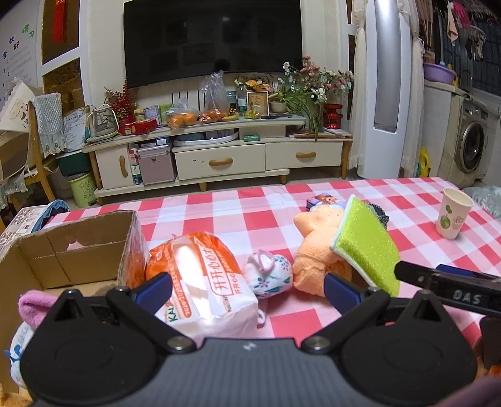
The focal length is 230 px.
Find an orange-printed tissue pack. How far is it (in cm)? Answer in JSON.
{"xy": [213, 301], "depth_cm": 17.8}
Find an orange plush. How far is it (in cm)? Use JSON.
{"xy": [315, 260], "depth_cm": 22.5}
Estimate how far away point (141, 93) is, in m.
1.244
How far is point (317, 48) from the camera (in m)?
1.239
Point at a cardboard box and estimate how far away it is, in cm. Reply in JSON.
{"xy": [105, 248], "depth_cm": 24.5}
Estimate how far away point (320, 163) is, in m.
1.393
